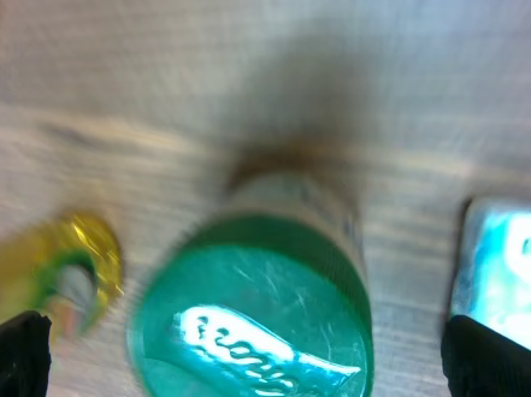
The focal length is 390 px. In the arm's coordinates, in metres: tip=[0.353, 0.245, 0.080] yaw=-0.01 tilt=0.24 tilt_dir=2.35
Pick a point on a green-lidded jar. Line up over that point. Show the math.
Green-lidded jar: at (249, 324)
Going straight down, the gripper lands at: (254, 334)
Error right in the picture ≈ 0.000 m
Error up in the picture ≈ 0.006 m
Picture right, in the arm's axes = (cos(yaw), sin(yaw)) = (cos(-0.01), sin(-0.01)) = (1.000, -0.010)
Picture up, in the arm's axes = (-sin(yaw), cos(yaw)) = (0.010, 1.000)
Move = error right × picture right + error up × picture up = 0.000 × (1.000, -0.010) + 0.006 × (0.010, 1.000) = (0.000, 0.006) m
Target = tip + move = (0.353, 0.245) + (0.000, 0.006) = (0.353, 0.251) m
Length of the move = √(0.000² + 0.006²) = 0.006 m
Already lined up (within 0.02 m)? 0.006 < 0.02, so yes
